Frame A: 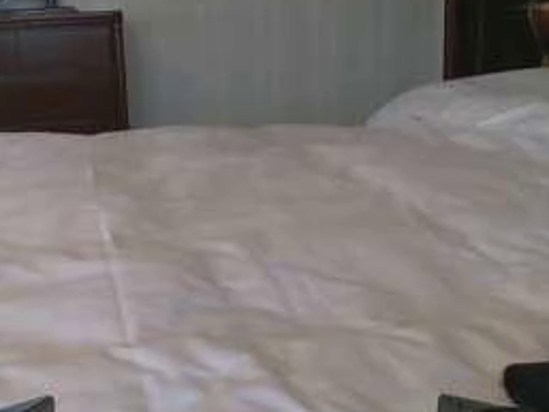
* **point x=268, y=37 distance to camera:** 3.858 meters.
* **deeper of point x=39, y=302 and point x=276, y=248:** Point x=276, y=248.
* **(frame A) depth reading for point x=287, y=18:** 3.866 meters.
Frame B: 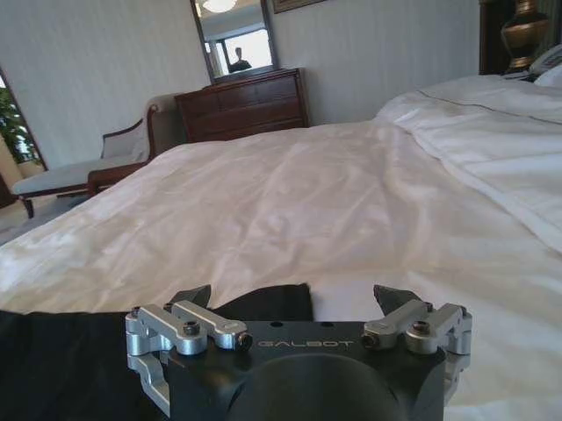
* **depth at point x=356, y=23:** 3.087 meters.
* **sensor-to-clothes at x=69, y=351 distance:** 0.383 meters.
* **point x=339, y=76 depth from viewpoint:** 3.280 meters.
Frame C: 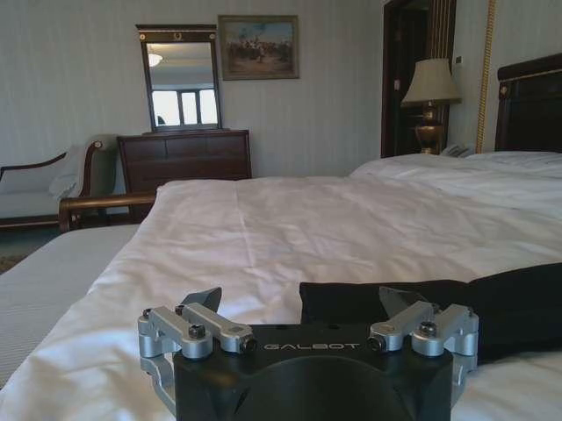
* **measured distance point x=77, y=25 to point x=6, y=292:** 3.104 meters.
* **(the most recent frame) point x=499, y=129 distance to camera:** 2.243 meters.
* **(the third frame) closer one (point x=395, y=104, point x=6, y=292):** Point x=6, y=292.
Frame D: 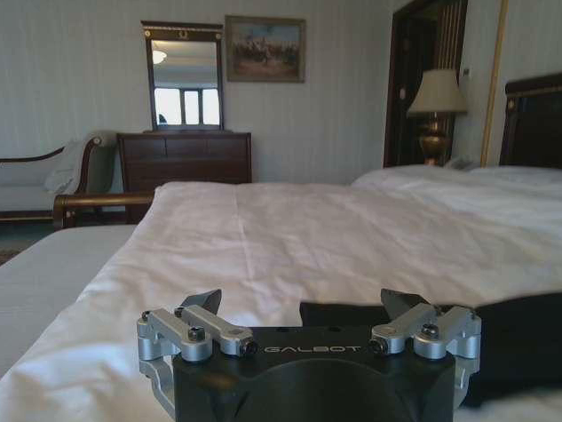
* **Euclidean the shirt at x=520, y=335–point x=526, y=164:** 2.123 meters.
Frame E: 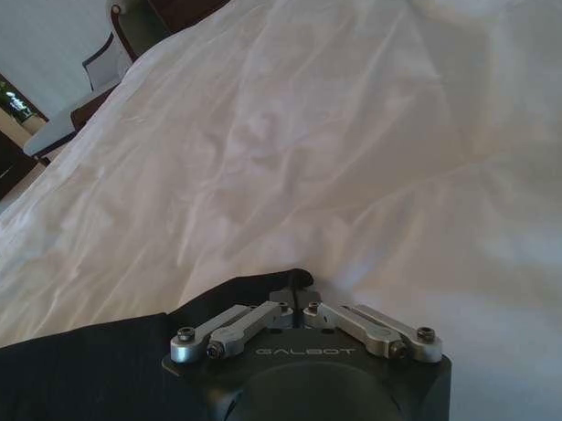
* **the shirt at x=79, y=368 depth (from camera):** 0.264 meters.
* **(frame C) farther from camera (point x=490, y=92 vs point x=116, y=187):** Point x=116, y=187.
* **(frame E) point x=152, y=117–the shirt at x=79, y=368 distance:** 0.516 meters.
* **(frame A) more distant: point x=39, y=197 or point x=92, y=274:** Point x=39, y=197.
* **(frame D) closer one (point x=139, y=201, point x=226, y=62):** Point x=139, y=201.
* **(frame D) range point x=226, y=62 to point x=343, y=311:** 3.486 meters.
